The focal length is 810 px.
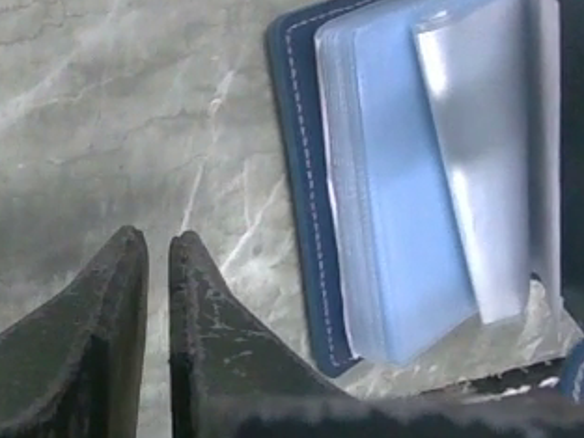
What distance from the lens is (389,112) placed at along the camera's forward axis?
0.196 m

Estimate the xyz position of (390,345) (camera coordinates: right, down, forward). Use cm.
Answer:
(2.5, 3.3, 22.3)

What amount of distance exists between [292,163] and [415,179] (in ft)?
0.102

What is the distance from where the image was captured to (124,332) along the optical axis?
0.372ft

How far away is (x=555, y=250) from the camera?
0.221 m

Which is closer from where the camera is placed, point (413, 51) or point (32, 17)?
point (32, 17)

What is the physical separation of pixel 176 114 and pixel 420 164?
0.208 ft

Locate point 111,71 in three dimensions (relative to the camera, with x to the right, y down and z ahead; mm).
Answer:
(-40, -33, 174)

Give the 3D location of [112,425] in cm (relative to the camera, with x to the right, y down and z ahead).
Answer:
(-2.3, 2.6, 10.2)

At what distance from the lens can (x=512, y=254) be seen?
0.752 ft

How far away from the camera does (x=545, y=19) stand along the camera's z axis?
20.4cm

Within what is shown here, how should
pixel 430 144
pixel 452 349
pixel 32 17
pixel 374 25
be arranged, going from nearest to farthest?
pixel 32 17 < pixel 374 25 < pixel 430 144 < pixel 452 349

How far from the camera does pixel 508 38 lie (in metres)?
0.205

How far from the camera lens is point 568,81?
0.667 feet

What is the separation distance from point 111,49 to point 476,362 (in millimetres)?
170

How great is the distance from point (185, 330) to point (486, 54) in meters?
0.134

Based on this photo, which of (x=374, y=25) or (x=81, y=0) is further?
(x=374, y=25)

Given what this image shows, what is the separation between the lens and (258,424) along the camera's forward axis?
3.4 centimetres

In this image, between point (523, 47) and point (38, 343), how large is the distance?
15.8 centimetres

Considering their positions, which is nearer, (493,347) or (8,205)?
(8,205)

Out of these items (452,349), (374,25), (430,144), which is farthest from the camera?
(452,349)

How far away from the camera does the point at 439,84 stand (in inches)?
7.76

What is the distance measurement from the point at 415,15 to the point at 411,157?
3.5 cm
